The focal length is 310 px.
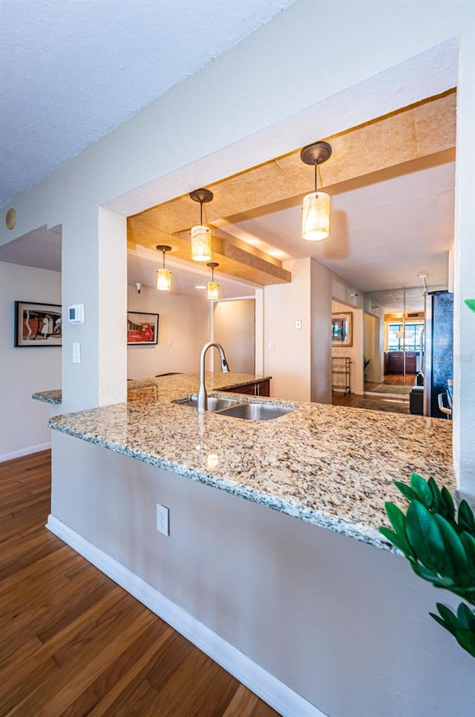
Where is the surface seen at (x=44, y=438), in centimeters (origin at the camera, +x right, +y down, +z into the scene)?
(-231, 95, 368)

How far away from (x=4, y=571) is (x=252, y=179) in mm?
2534

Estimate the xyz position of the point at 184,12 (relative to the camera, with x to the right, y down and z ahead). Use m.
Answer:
(-0.17, -1.09, 0.97)

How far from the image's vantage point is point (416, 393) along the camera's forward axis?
4039 millimetres

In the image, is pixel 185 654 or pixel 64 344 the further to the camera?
pixel 64 344

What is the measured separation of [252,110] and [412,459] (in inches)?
49.6

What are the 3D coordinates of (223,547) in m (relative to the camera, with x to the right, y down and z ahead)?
(-0.06, 0.76, 1.23)

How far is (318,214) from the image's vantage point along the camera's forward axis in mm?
1286

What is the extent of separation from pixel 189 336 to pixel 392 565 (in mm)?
4980

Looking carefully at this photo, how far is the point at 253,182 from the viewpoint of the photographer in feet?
5.25

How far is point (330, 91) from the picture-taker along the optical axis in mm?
903

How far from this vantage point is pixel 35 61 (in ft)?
3.80

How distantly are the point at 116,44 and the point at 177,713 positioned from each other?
235 centimetres

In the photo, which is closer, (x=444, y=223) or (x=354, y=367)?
(x=444, y=223)

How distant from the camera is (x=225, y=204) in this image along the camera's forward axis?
1844 millimetres

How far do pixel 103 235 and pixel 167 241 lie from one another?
3.04 feet

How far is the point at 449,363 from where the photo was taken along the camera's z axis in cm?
267

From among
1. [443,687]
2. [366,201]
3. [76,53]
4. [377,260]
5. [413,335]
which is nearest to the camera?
[443,687]

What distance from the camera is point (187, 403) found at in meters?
2.18

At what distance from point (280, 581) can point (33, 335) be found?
12.0 feet

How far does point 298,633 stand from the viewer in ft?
3.43

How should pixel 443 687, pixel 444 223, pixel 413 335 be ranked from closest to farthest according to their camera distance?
pixel 443 687 < pixel 444 223 < pixel 413 335

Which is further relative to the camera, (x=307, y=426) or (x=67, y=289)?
(x=67, y=289)
